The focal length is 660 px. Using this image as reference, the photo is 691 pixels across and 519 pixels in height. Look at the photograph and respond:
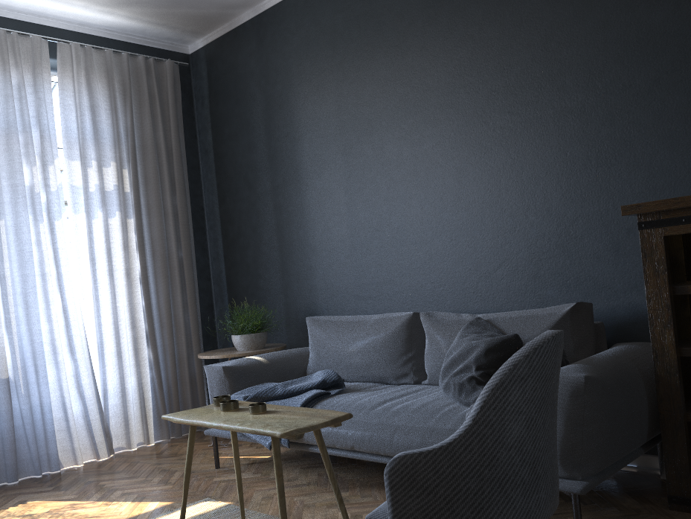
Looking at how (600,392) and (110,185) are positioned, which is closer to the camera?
(600,392)

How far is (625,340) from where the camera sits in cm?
302

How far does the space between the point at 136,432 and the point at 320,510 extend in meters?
2.10

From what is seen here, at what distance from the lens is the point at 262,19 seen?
4689 mm

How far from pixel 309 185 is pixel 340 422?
250 centimetres

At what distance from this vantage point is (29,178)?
13.6 feet

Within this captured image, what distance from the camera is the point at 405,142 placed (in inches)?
152

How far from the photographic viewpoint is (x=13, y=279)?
4.01 m

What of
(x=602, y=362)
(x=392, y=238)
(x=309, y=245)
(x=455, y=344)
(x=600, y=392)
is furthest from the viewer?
(x=309, y=245)

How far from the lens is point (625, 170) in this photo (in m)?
2.99

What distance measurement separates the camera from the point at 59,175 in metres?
4.31

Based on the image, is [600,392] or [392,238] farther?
[392,238]

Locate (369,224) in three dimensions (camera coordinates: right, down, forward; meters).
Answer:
(0.15, -0.22, 4.08)

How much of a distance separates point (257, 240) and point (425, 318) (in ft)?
6.05

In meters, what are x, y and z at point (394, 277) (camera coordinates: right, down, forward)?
(0.29, 0.11, 3.95)

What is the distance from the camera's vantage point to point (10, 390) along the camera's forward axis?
3.90 metres

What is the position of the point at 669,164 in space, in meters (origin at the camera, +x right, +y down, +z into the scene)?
(1.39, -0.41, 2.87)

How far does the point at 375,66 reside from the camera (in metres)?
3.98

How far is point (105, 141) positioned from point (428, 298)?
247 cm

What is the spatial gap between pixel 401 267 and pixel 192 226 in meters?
1.89

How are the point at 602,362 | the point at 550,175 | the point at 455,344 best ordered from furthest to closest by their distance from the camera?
1. the point at 550,175
2. the point at 455,344
3. the point at 602,362

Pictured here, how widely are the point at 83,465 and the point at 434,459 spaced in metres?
3.33
